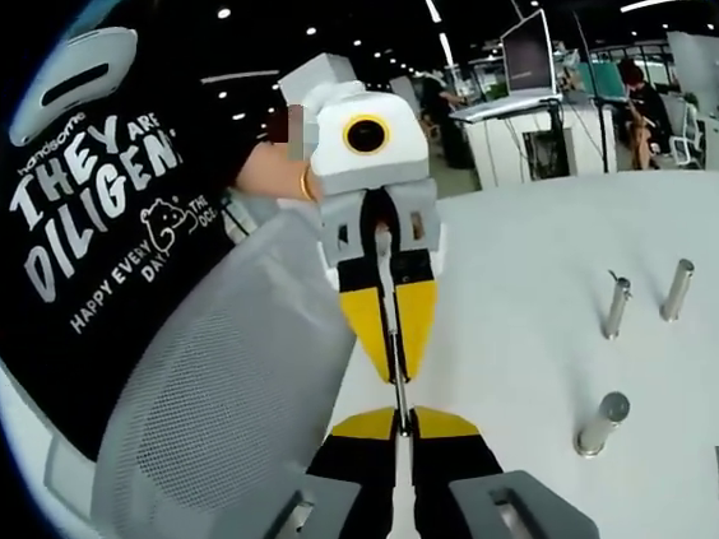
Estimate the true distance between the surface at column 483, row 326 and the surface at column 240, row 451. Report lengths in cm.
26.9 cm
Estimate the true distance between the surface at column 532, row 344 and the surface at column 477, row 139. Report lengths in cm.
188.1 cm
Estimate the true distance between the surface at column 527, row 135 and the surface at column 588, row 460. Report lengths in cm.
205.8 cm
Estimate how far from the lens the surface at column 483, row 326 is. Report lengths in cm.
24.3 cm
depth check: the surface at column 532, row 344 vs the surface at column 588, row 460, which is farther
the surface at column 532, row 344
